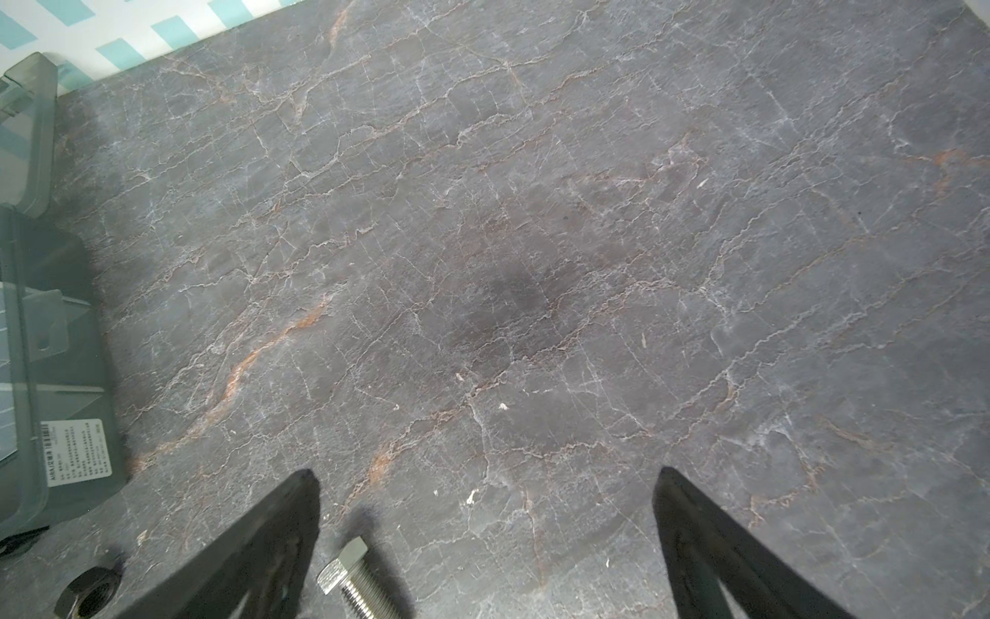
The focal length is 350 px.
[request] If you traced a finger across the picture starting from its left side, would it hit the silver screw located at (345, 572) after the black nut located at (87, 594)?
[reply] yes
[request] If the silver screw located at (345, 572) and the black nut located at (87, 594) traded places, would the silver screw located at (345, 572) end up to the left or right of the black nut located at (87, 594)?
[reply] left
